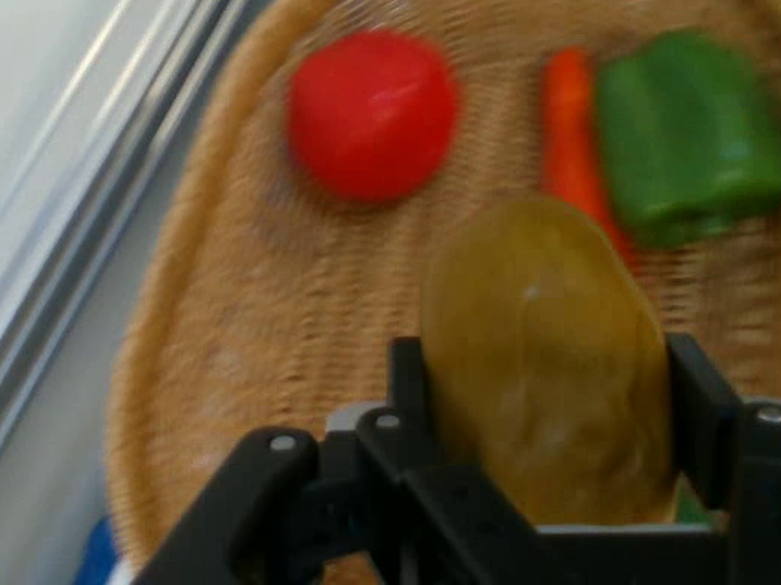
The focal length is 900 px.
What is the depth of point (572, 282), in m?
0.17
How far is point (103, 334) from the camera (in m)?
0.65
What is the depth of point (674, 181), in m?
0.35
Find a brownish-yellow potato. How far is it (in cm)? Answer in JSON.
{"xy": [543, 344], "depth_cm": 16.0}
